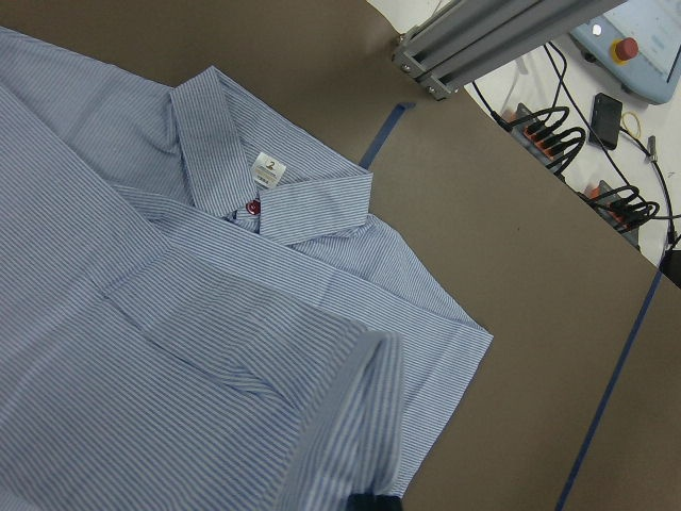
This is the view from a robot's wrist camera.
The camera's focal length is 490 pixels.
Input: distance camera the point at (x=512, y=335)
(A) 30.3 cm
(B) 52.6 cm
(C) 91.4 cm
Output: B
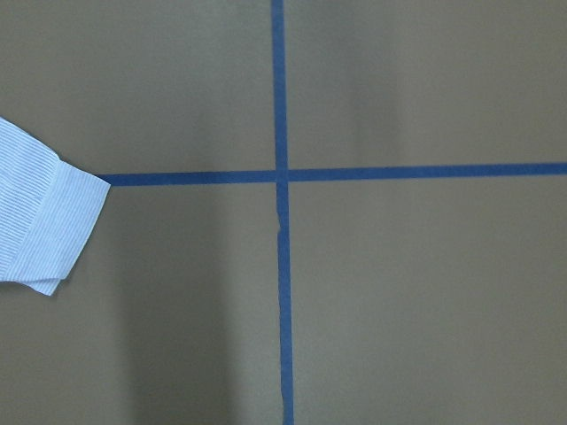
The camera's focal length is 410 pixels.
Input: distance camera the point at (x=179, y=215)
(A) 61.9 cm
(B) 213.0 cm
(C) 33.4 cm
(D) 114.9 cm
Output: C
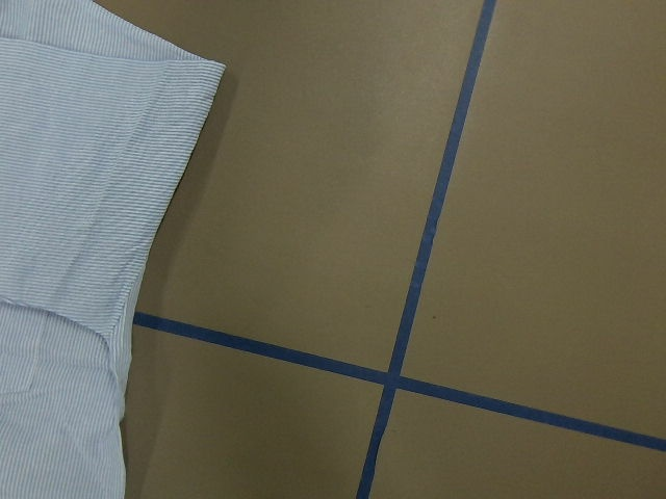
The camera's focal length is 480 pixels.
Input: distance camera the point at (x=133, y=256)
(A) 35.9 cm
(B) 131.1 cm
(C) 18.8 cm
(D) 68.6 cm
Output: A
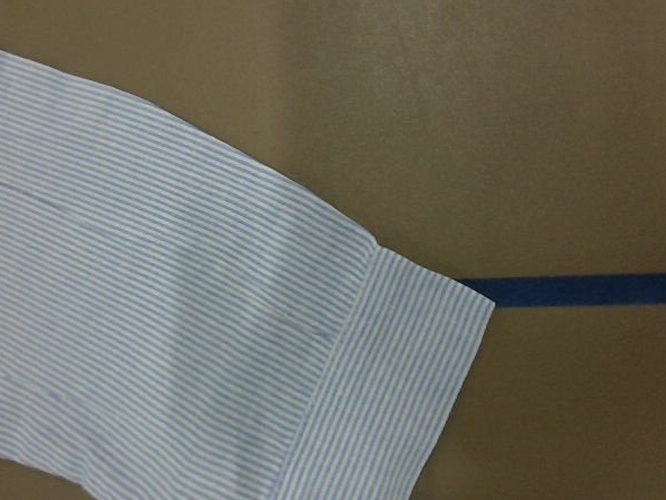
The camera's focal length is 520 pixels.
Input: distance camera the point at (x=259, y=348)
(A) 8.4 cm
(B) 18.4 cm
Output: B
